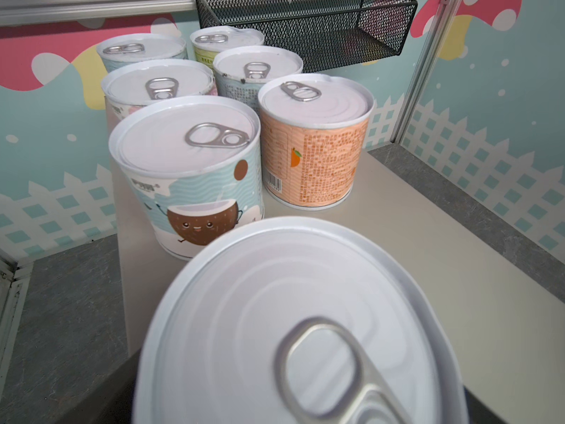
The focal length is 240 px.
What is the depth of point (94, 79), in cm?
43.0
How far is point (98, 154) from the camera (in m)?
0.50
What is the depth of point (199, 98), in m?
0.15
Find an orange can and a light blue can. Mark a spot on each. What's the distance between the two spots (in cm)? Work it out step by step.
Orange can: pixel (316, 108), depth ≈ 14.8 cm
Light blue can: pixel (128, 49), depth ≈ 21.3 cm
Offset across the image ≈ 17.7 cm
Depth offset = 21.3 - 14.8 = 6.5 cm
Distance = √(offset across the image² + depth offset²) = √(17.7² + 6.5²) = 18.9 cm
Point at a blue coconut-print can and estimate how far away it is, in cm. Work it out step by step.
Position in the image: (184, 146)
Edges: (138, 198), (259, 133)
Size in pixels = √((259 - 138)² + (198 - 133)²) = 137 px
Physical size ≈ 6.7 cm
Depth = focal length × physical size / size in pixels = 240 × 6.7 / 137 = 11.7 cm
